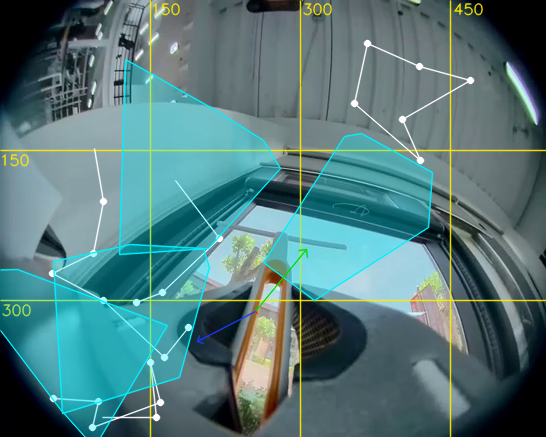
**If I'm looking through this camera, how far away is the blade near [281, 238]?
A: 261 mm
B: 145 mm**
B

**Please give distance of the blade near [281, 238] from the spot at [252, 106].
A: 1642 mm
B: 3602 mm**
A

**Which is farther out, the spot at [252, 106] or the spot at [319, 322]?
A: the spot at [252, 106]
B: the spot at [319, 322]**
A

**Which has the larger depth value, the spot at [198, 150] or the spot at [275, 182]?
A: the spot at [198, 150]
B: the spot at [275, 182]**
B

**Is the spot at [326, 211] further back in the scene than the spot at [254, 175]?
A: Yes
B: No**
B

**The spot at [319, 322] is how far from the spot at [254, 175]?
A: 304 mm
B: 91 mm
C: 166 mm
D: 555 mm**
D

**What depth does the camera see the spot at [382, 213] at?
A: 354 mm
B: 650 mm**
A

